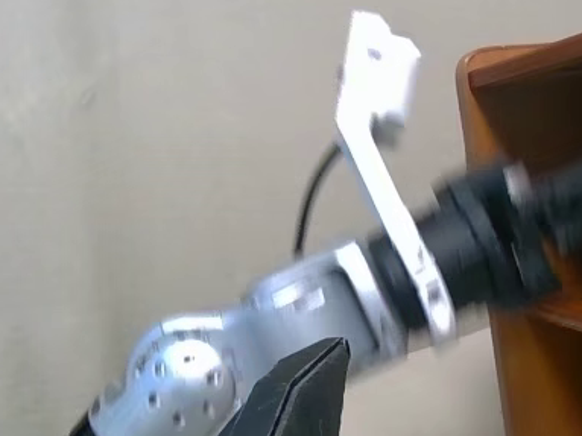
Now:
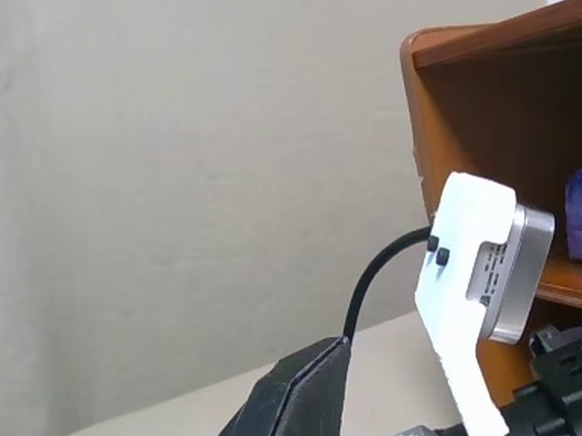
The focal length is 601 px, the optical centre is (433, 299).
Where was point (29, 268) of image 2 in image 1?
[98, 275]
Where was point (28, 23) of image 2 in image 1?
[111, 43]
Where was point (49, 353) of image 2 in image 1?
[112, 358]
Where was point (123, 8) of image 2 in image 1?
[200, 28]
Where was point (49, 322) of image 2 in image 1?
[113, 329]
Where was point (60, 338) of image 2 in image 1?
[122, 344]
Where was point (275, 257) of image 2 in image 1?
hidden
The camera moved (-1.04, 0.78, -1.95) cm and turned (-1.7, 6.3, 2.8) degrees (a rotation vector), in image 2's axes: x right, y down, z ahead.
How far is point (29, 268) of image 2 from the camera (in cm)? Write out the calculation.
In image 1: (98, 275)
Lens distortion: too large to triangulate
Estimated depth ≈ 61.4 cm
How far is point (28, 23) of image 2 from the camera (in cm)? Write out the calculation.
In image 1: (111, 43)
Lens distortion: too large to triangulate
Estimated depth ≈ 57.0 cm
